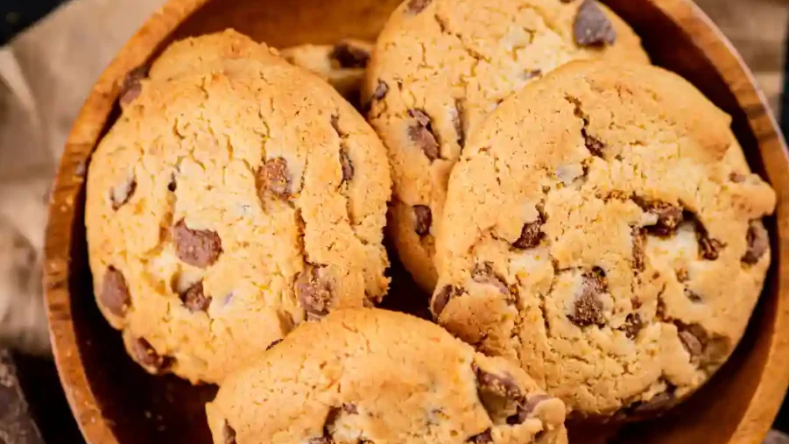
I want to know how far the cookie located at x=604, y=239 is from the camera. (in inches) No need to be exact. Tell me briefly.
The camera sees the cookie located at x=604, y=239 at a depth of 11 in.
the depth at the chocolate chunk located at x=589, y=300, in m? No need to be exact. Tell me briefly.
The chocolate chunk located at x=589, y=300 appears at a camera distance of 0.28 m.
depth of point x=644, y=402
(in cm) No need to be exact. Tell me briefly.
Measured from the camera, point x=644, y=402 is 30 cm away.
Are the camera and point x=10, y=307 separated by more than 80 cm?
nope
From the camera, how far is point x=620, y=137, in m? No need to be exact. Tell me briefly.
Relative to the camera, point x=620, y=137 sits at a depth of 0.28 m.
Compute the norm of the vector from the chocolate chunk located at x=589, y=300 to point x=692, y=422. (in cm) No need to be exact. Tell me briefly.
Point x=692, y=422 lies at a distance from the chocolate chunk located at x=589, y=300 of about 5 cm.
